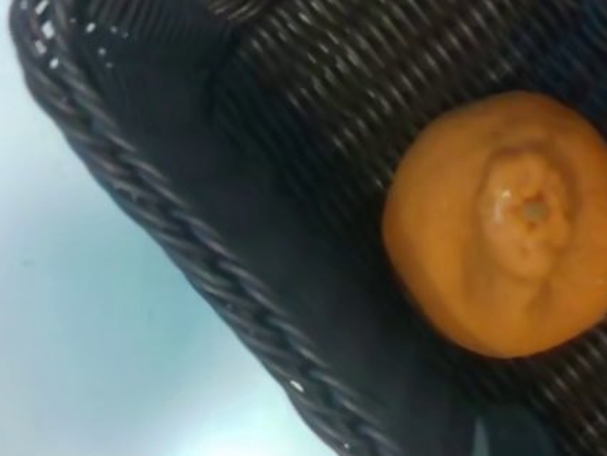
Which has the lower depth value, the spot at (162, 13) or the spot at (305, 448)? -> It looks like the spot at (162, 13) is nearer.
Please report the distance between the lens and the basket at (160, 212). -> Roughly 23.1 cm.
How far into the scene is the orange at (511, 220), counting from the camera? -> Looks like 25.0 cm.
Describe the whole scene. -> A round orange object that looks like a citrus fruit sits inside a dark woven basket with a braided rim. Outside the basket, on the left, is a smooth, pale bluish-white surface.
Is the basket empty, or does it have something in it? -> It has something in it.
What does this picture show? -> It shows a close view of a round, orange-coloured fruit-like object in a dark woven basket.
